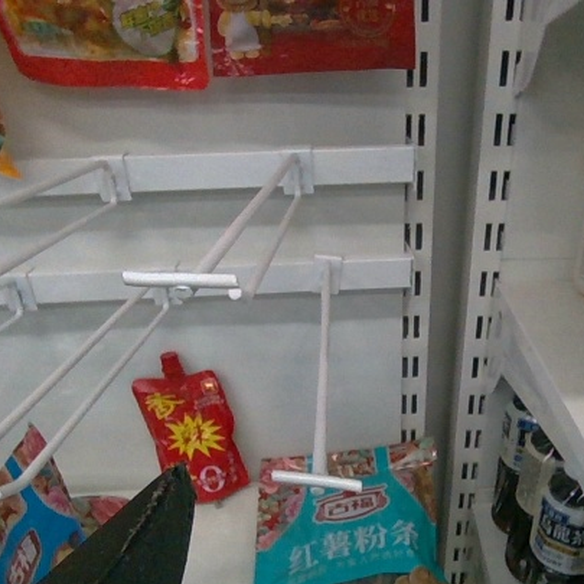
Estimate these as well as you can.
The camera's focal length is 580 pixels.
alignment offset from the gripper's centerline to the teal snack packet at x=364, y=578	Left: 2 cm, down: 35 cm.
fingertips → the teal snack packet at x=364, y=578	44 cm.
